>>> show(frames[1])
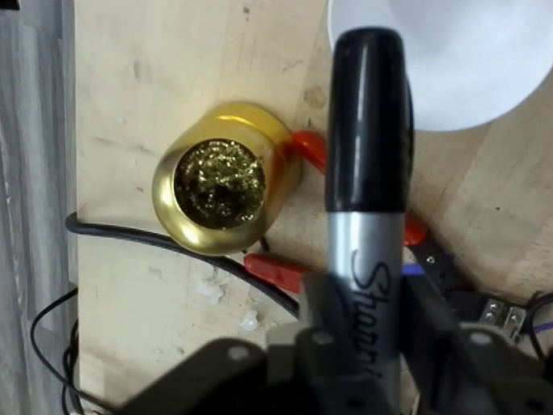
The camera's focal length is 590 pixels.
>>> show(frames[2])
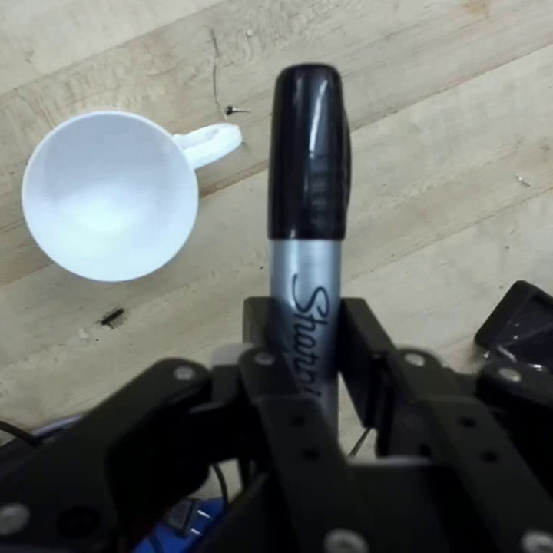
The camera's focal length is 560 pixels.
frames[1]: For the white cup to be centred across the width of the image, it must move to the left.
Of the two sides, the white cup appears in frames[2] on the left.
